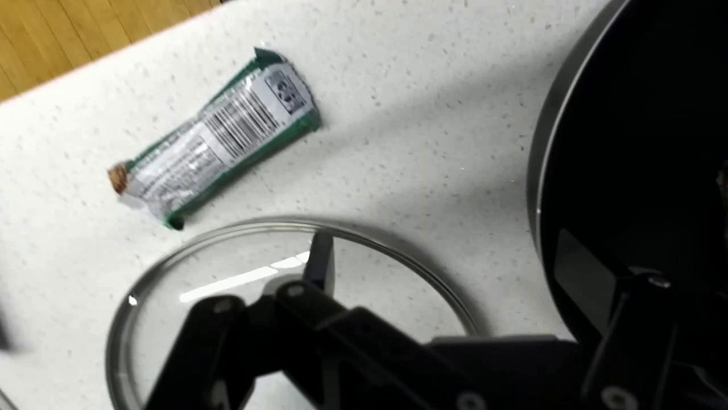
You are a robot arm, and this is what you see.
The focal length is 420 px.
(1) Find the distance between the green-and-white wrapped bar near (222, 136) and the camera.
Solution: 0.223 metres.
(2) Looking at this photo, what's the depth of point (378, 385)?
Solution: 0.083 metres.
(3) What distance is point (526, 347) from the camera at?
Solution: 0.091 metres.
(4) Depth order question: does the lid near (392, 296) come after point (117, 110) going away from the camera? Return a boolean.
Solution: True
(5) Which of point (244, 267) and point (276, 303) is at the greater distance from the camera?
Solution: Point (244, 267).
